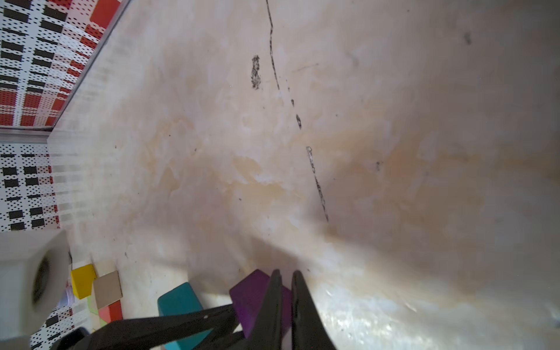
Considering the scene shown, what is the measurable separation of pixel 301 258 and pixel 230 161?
0.278 ft

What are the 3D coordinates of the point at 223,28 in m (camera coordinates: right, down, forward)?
(-0.044, -0.103, 0.150)

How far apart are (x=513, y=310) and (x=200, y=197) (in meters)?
0.196

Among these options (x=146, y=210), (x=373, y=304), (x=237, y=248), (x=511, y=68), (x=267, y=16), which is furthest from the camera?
(x=146, y=210)

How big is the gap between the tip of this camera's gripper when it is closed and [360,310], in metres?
0.049

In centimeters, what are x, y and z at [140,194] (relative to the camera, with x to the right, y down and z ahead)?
(-17.9, 2.6, 24.8)

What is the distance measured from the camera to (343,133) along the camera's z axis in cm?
10.7

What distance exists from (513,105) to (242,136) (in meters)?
0.137

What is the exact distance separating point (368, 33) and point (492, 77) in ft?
0.174

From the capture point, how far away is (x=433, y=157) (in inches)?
3.41

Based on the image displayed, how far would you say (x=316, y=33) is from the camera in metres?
0.111

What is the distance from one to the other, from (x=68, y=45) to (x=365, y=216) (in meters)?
0.540

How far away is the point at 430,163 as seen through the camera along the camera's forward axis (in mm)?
87

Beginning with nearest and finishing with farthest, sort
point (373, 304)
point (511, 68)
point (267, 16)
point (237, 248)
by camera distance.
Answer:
point (511, 68), point (373, 304), point (267, 16), point (237, 248)

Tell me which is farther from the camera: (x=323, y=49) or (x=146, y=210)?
(x=146, y=210)

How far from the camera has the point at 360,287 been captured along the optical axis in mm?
107

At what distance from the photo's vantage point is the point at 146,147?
0.758 feet

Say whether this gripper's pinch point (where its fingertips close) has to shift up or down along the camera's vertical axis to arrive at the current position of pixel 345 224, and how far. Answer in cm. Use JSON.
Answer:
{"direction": "up", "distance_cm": 2.4}

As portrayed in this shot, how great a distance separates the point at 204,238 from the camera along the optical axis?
18.1cm

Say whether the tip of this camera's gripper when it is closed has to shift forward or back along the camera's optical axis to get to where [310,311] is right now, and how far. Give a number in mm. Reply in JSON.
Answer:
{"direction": "back", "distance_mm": 24}

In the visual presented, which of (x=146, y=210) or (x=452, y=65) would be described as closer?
(x=452, y=65)

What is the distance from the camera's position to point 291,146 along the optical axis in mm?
125

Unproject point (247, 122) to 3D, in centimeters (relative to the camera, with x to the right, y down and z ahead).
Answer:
(-2.5, -3.4, 14.3)

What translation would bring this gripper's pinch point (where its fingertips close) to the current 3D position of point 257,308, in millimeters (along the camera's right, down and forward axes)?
(-15, 28, 26)

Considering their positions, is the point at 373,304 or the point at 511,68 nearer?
the point at 511,68

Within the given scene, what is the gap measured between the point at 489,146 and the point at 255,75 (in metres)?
0.128

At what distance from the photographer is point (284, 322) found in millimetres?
128
